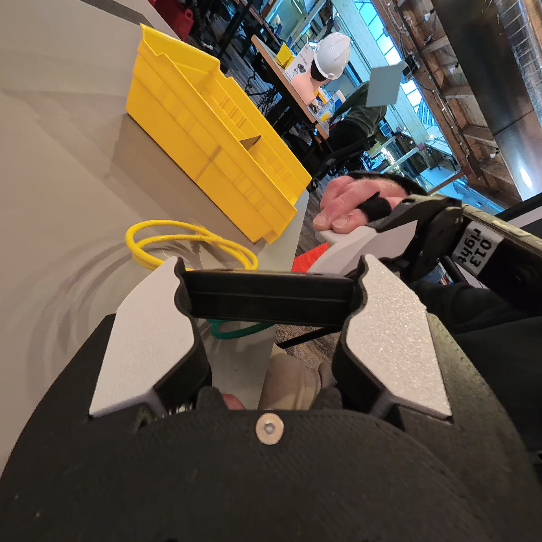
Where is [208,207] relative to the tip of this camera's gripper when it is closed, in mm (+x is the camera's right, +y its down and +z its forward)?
(-99, -90, 214)

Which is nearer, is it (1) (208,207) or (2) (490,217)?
(2) (490,217)

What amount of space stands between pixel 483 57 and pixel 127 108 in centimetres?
454.7

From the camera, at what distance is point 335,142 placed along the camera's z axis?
87.84 inches

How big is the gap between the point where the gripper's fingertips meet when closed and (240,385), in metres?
0.170

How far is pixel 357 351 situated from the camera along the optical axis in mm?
70

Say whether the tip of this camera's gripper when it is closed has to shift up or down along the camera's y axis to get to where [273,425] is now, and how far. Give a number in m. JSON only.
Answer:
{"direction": "down", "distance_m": 0.045}

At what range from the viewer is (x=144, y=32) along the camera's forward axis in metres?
0.262

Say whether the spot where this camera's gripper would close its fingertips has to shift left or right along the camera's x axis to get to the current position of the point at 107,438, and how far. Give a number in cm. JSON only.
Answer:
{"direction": "left", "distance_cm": 3.7}

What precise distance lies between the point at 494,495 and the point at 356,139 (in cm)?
260.0

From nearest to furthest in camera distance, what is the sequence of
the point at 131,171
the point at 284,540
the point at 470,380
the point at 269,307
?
the point at 284,540 < the point at 470,380 < the point at 269,307 < the point at 131,171

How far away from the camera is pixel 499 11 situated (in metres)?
2.464

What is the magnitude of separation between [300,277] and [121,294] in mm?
175

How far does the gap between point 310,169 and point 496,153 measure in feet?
18.083

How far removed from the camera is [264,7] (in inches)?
181.65

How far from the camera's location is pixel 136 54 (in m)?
0.432

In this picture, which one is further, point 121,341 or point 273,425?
point 121,341

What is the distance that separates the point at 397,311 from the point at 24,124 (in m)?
0.347

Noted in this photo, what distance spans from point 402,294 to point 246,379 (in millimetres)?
212

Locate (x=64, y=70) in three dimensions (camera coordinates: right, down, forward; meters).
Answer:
(-0.259, -0.252, 0.285)

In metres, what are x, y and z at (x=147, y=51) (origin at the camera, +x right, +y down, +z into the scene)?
(-0.146, -0.260, 0.269)

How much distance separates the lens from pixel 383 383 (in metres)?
0.061

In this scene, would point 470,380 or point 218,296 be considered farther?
point 218,296

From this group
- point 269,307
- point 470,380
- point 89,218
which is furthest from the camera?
point 89,218

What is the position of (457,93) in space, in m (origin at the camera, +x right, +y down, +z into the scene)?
(3.733, -3.552, 4.560)

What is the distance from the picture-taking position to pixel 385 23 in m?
4.942

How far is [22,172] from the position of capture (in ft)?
0.641
